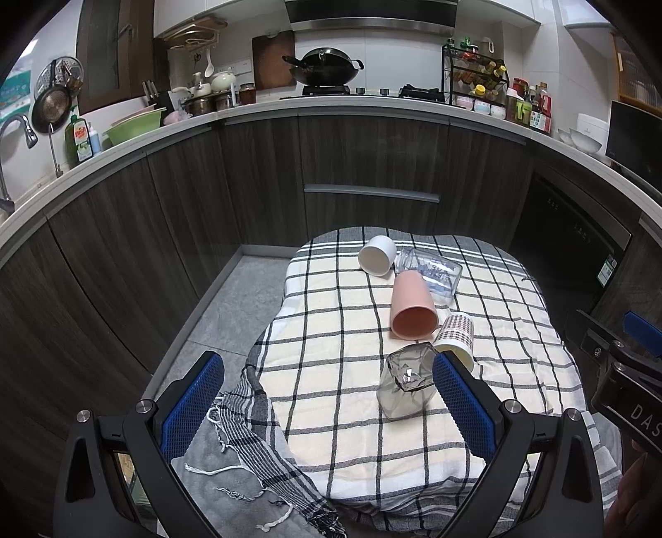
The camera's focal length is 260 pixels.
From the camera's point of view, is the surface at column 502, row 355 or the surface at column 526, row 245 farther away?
The farther one is the surface at column 526, row 245.
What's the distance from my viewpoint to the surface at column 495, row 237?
Maybe 40.5in.
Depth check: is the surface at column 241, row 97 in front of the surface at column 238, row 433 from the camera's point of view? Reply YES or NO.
NO
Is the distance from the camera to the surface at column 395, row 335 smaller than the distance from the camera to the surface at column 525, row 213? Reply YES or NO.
YES
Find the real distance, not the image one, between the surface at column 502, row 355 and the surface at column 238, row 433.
I get 16.5in.
